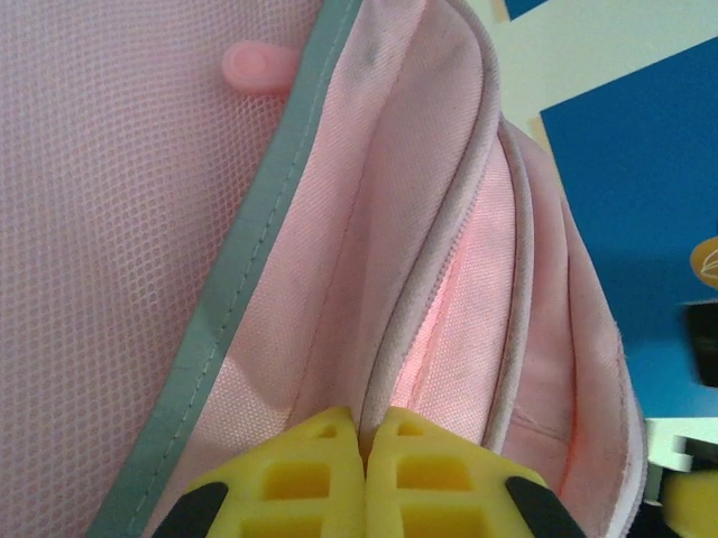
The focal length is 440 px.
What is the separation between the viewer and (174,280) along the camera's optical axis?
0.344ft

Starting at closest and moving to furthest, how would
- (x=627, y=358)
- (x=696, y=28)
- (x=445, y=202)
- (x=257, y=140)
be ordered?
(x=445, y=202) < (x=257, y=140) < (x=696, y=28) < (x=627, y=358)

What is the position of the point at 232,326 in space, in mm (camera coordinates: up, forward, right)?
(-13, 97, -28)

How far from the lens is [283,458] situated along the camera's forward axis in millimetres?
71

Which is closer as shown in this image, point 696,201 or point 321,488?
point 321,488

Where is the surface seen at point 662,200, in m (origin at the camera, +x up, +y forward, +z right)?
(0.075, 0.493, 0.341)

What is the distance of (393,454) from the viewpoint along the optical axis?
0.232 ft

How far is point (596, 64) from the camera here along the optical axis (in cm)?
48.7

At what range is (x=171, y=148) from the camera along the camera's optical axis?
0.11 metres

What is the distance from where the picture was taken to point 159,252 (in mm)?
105

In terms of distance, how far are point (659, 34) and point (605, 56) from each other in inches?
1.96

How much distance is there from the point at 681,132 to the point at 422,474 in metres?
0.55

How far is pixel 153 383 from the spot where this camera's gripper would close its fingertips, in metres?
0.05

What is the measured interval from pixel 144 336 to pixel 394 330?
0.06m

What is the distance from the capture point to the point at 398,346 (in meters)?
0.09

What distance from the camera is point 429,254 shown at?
0.09 metres

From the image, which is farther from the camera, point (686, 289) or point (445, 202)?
point (686, 289)

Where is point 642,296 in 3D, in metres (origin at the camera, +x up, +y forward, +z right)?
(-0.037, 0.532, 0.343)

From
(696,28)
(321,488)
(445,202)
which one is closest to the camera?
(321,488)

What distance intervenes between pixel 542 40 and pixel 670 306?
0.35 metres

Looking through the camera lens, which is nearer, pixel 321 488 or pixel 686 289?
pixel 321 488

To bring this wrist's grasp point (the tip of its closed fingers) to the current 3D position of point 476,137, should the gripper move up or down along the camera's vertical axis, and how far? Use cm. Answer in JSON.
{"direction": "up", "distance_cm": 6.4}

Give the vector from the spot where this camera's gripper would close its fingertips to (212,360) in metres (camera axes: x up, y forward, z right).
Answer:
(0.014, 0.002, -0.034)

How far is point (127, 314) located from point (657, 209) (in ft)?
1.85

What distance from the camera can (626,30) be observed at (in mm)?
464

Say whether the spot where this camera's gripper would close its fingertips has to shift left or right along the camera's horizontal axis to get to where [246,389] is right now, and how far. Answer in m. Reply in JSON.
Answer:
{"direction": "left", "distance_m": 0.027}

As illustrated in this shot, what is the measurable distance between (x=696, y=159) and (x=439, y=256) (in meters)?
0.52
